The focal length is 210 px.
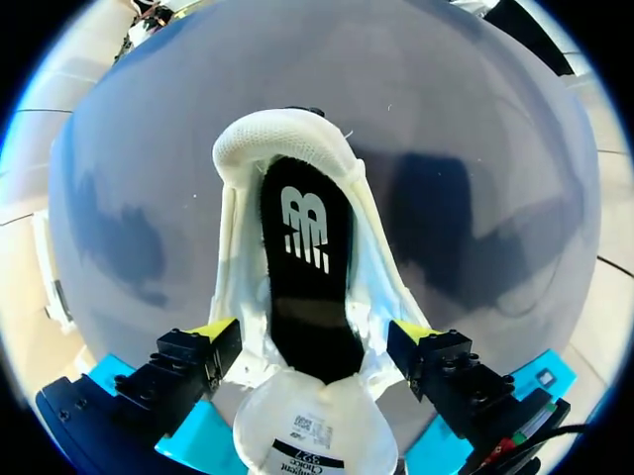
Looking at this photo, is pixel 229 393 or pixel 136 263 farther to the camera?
pixel 229 393

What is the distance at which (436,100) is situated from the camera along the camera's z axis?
0.14 metres

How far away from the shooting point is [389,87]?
0.14 m

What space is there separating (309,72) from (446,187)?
16.4 centimetres

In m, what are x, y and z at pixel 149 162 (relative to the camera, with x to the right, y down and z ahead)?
(-0.191, -0.092, 0.172)

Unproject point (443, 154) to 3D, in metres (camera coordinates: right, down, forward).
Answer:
(0.117, -0.080, 0.153)

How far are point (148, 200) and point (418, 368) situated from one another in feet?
0.92

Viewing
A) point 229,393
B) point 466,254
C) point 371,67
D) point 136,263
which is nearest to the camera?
point 371,67

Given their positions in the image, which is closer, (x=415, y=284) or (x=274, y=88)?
(x=274, y=88)

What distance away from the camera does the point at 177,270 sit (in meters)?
0.20

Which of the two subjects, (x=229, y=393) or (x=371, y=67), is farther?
(x=229, y=393)

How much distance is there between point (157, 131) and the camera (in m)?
0.16

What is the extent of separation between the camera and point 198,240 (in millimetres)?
187

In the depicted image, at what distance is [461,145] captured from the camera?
0.490ft

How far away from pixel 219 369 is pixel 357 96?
8.38 inches

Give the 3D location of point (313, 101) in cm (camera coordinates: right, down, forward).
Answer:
(-0.1, -12.2, 15.2)

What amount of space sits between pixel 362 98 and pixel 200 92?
164 mm

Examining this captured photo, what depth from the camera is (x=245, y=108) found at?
0.16 metres

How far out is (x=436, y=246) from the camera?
17.3 cm

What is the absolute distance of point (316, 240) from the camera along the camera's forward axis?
0.14m

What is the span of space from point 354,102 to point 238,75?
118 millimetres

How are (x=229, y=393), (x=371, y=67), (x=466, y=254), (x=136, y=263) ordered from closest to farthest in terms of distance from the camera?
(x=371, y=67) → (x=466, y=254) → (x=136, y=263) → (x=229, y=393)

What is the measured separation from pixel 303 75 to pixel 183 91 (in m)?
0.14
